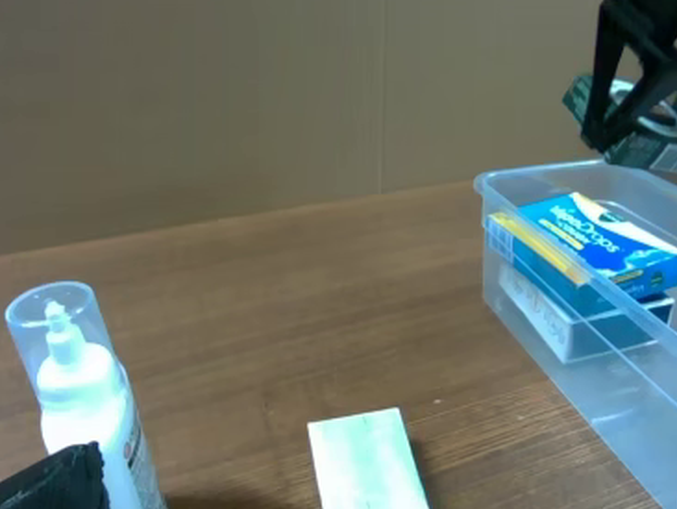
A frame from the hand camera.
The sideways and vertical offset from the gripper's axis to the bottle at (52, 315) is 119 millimetres to the left and 36 millimetres down.
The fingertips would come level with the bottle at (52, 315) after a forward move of 107 millimetres.
